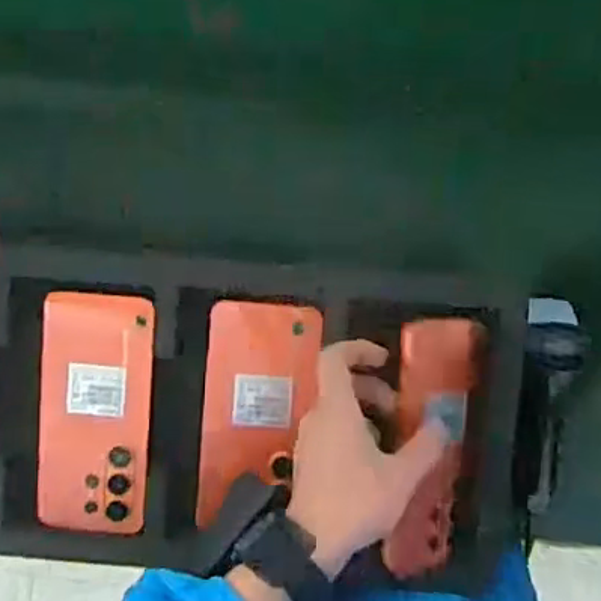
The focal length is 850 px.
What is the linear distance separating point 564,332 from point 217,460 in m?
0.290

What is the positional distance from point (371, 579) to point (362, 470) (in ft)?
0.323

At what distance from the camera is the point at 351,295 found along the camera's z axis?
0.571 m

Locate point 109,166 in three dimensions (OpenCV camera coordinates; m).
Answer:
(-0.125, -0.087, 0.553)

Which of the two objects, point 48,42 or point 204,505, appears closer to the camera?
point 48,42

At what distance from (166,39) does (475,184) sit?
0.218m

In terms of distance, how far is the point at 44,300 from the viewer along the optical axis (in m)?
0.574

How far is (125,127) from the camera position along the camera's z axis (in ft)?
1.783

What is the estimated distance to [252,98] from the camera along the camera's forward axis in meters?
0.539

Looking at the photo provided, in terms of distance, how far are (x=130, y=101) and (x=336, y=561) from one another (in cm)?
30.7

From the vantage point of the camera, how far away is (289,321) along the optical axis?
22.70 inches

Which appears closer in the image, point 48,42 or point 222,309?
point 48,42

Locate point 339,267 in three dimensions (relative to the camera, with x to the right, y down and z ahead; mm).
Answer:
(26, -22, 569)

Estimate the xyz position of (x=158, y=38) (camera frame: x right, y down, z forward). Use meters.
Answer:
(-0.086, -0.159, 0.521)

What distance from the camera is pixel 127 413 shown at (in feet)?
1.918

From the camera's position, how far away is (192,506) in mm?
585

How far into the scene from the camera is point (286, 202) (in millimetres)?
561

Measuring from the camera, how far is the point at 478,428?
58.7cm

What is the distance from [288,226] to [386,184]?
0.069m

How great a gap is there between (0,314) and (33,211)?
0.245ft

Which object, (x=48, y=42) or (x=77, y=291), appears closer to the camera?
(x=48, y=42)
